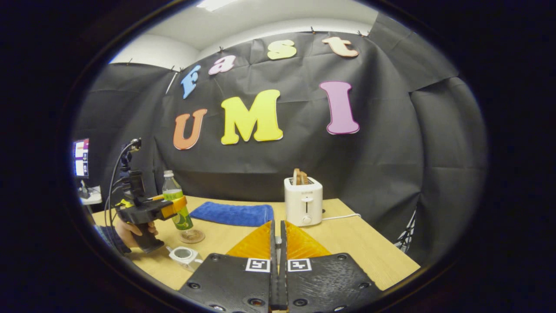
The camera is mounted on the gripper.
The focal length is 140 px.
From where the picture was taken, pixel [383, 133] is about 19.5 inches away.
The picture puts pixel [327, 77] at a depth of 22.4 inches.
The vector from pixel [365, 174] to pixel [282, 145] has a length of 16.7 inches.
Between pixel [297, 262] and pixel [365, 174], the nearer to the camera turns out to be pixel [297, 262].
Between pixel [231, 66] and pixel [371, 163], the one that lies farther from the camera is pixel [231, 66].
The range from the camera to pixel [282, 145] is 25.6 inches.
